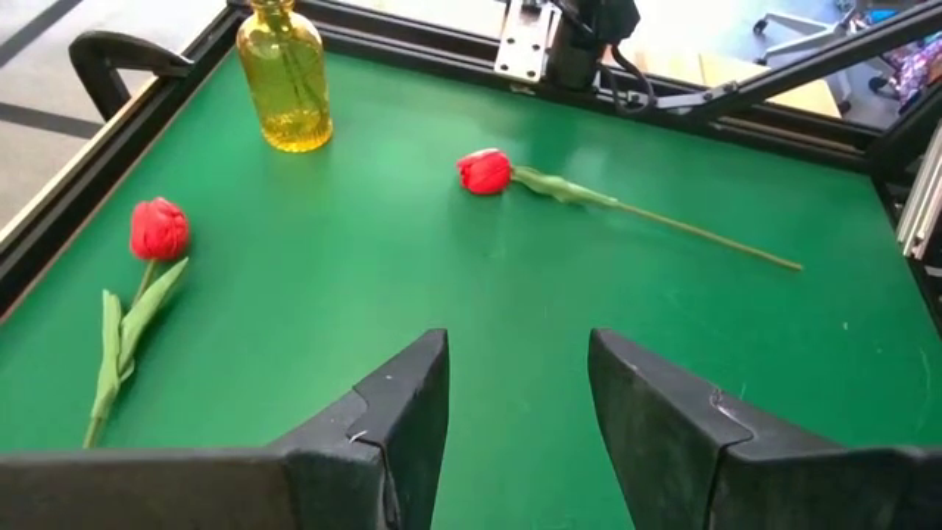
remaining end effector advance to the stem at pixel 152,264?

~8.8 in

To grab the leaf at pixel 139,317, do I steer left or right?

left

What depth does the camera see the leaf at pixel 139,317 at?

~12.3 in

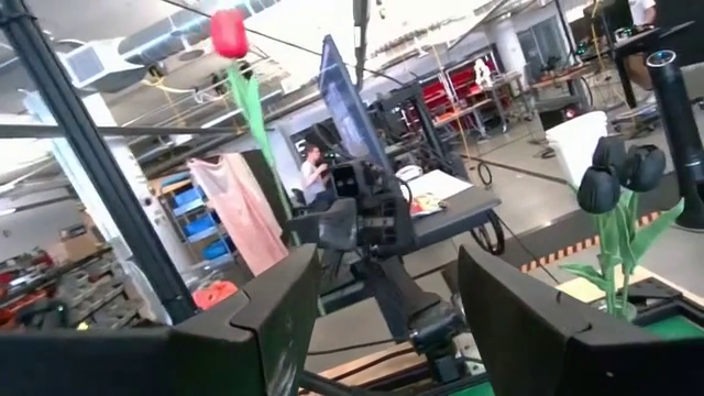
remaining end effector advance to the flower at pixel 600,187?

~8.3 in

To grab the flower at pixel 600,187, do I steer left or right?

right

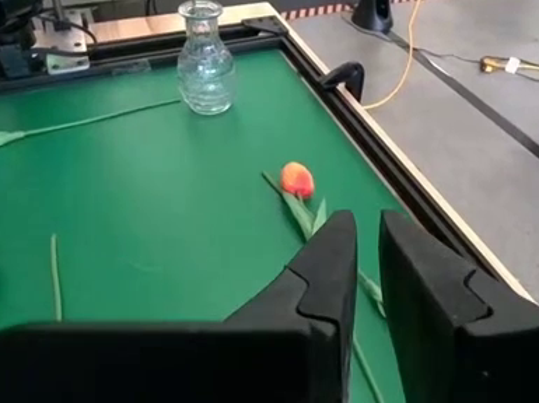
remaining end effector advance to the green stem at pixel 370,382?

~6.6 in

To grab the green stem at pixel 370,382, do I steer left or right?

right

